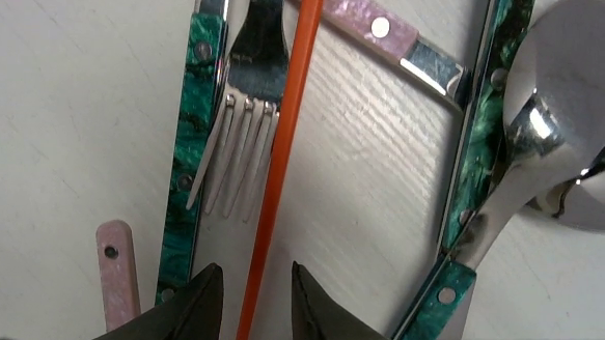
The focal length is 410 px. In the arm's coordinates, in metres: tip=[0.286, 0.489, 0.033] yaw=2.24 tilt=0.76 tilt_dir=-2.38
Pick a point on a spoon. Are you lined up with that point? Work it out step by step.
Spoon: pixel (555, 84)
Going straight down, the gripper lands at: (259, 266)
Error right in the picture ~ 0.094 m
Error up in the picture ~ 0.064 m
Picture right, in the arm's axes = (cos(yaw), sin(yaw)) = (cos(2.24), sin(2.24)) = (-0.620, 0.784)
Picture up, in the arm's axes = (-sin(yaw), cos(yaw)) = (-0.784, -0.620)
Move = error right * picture right + error up * picture up = 0.094 * (-0.620, 0.784) + 0.064 * (-0.784, -0.620) = (-0.108, 0.034) m
Target = tip + move = (0.286, 0.489) + (-0.108, 0.034) = (0.178, 0.523) m
Distance to move = sqrt((-0.108)**2 + 0.034**2) = 0.113 m
Lined up (within 0.02 m)? 0.113 >= 0.02, so no
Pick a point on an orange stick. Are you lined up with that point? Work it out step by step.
Orange stick: pixel (308, 11)
Going straight down, the gripper lands at: (259, 266)
Error right in the picture ~ 0.017 m
Error up in the picture ~ 0.090 m
Picture right, in the arm's axes = (cos(yaw), sin(yaw)) = (cos(2.24), sin(2.24)) = (-0.620, 0.784)
Picture up, in the arm's axes = (-sin(yaw), cos(yaw)) = (-0.784, -0.620)
Move = error right * picture right + error up * picture up = 0.017 * (-0.620, 0.784) + 0.090 * (-0.784, -0.620) = (-0.081, -0.042) m
Target = tip + move = (0.286, 0.489) + (-0.081, -0.042) = (0.205, 0.447) m
Distance to move = sqrt((-0.081)**2 + (-0.042)**2) = 0.091 m
Lined up (within 0.02 m)? 0.091 >= 0.02, so no
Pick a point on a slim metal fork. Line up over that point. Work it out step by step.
Slim metal fork: pixel (244, 129)
Going straight down, the gripper lands at: (259, 266)
Error right in the picture ~ -0.006 m
Error up in the picture ~ 0.052 m
Picture right, in the arm's axes = (cos(yaw), sin(yaw)) = (cos(2.24), sin(2.24)) = (-0.620, 0.784)
Picture up, in the arm's axes = (-sin(yaw), cos(yaw)) = (-0.784, -0.620)
Move = error right * picture right + error up * picture up = -0.006 * (-0.620, 0.784) + 0.052 * (-0.784, -0.620) = (-0.037, -0.037) m
Target = tip + move = (0.286, 0.489) + (-0.037, -0.037) = (0.249, 0.452) m
Distance to move = sqrt((-0.037)**2 + (-0.037)**2) = 0.052 m
Lined up before moving (within 0.02 m)? 0.052 >= 0.02, so no
